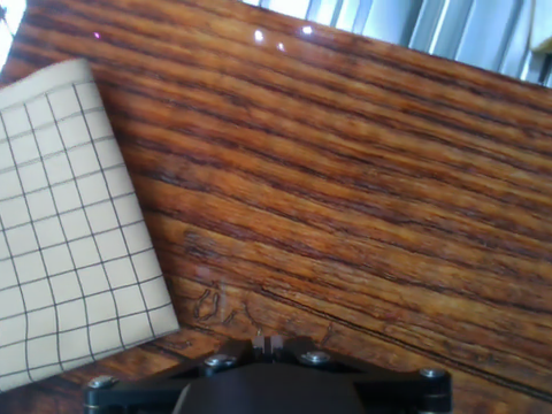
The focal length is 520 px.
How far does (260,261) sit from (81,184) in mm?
153

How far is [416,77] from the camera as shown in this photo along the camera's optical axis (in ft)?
1.405

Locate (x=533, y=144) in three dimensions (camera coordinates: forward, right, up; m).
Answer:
(0.432, 0.213, 0.052)

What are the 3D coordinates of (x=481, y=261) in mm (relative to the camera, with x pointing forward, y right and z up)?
(432, 170, -45)

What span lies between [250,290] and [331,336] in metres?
0.077

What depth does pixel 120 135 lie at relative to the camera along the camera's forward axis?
0.422 metres

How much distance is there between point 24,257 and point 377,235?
0.284m

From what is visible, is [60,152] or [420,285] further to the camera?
[420,285]

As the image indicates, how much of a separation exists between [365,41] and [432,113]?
0.266 feet

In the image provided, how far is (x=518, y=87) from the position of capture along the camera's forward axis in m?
0.431

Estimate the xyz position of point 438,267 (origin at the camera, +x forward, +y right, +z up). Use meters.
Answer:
(0.431, 0.135, -0.050)

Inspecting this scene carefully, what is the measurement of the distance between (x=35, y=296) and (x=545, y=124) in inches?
17.23

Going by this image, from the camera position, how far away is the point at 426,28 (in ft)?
1.405

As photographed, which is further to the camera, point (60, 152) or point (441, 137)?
point (441, 137)

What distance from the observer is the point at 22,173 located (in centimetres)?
41.2

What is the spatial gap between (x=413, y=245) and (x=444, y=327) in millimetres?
72

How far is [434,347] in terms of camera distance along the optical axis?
0.431 meters

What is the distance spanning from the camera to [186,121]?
42.3 centimetres

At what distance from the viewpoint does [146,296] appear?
40.4cm

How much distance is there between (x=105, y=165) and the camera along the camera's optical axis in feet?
1.307
